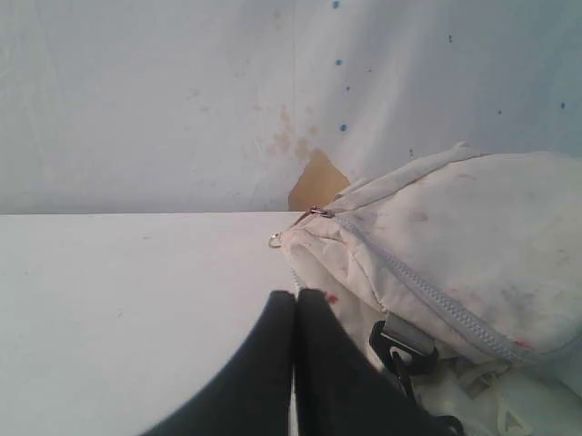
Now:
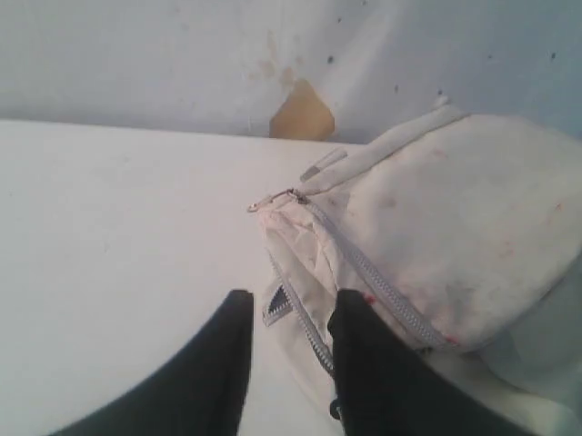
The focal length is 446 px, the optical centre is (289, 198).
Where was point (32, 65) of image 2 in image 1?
[60, 157]
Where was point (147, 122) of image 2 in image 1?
[168, 205]
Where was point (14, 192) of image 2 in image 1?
[30, 268]
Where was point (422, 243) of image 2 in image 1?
[464, 252]
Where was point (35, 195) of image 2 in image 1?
[51, 270]
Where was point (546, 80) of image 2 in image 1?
[561, 131]
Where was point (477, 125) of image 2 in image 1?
[500, 156]
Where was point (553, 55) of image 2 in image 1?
[562, 106]
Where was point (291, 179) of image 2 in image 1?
hidden
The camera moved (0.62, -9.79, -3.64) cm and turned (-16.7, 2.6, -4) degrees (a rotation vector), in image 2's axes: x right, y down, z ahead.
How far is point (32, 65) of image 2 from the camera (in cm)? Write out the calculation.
Match in image 1: (60, 157)
Lens distortion: small
Corrected for the turn = (60, 157) rotated by (16.7, -2.6, 4) degrees = (22, -4)
Shift in y = -4 - 65 = -69 px
Pixels from centre = -4 - 198 = -202 px
Depth = (focal length · move down - pixels from centre · move ahead) / shift = (446 · (-9.79) - (-202) · (-3.64)) / (-69) = (-4366.34 - 735.28) / (-69) = -5101.62 / (-69) = 73.9 cm
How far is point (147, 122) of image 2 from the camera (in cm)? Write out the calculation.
Match in image 1: (168, 205)
Lens distortion: small
Corrected for the turn = (168, 205) rotated by (16.7, -2.6, 4) degrees = (145, 61)
Shift in y = 61 - 122 = -61 px
Pixels from centre = 61 - 198 = -137 px
Depth = (focal length · move down - pixels from centre · move ahead) / shift = (446 · (-9.79) - (-137) · (-3.64)) / (-61) = (-4366.34 - 498.68) / (-61) = -4865.02 / (-61) = 79.8 cm
